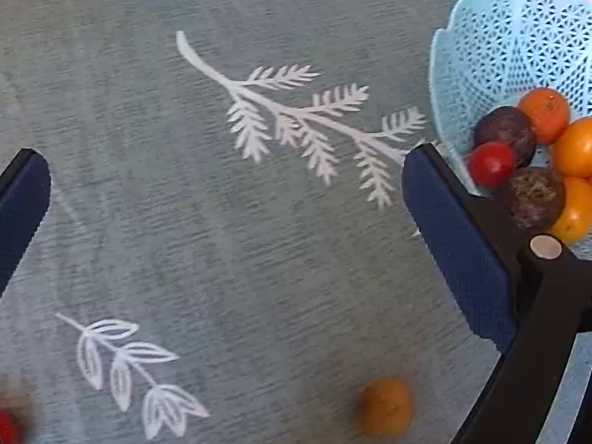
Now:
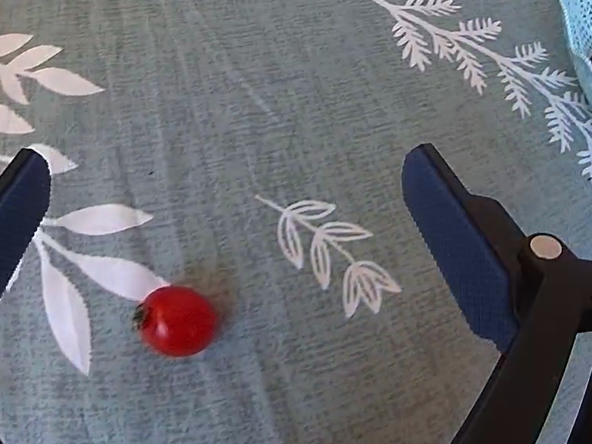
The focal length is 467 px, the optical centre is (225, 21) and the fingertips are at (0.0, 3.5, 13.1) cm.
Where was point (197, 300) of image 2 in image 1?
[3, 412]
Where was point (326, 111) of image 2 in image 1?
[138, 219]
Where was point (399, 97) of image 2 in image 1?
[224, 197]
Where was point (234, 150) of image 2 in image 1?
[39, 264]
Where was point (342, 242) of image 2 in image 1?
[145, 364]
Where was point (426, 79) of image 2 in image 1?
[260, 172]
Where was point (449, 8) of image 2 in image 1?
[303, 77]
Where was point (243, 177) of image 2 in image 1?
[45, 293]
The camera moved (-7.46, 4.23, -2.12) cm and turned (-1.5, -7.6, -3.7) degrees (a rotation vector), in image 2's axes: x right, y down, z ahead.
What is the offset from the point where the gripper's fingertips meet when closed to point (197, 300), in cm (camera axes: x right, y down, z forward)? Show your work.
Same point in image 1: (3, 412)
Lens distortion: too large to triangulate
Estimated depth ≈ 14.8 cm
Right of the camera ≈ -1.0 cm
Down from the camera ≈ 10.2 cm
Offset = (right, down, depth) - fingertips = (-1.0, 10.2, 14.8) - (0.0, 3.5, 13.1) = (-1.0, 6.7, 1.7) cm
Between the fingers? no
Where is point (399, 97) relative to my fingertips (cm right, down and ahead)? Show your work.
Same point in image 1: (224, 197)
Lens distortion: too large to triangulate
Estimated depth ≈ 24.9 cm
Right of the camera ≈ 9.9 cm
Down from the camera ≈ 4.3 cm
Offset = (right, down, depth) - fingertips = (9.9, 4.3, 24.9) - (0.0, 3.5, 13.1) = (9.9, 0.8, 11.8) cm
Between the fingers? no
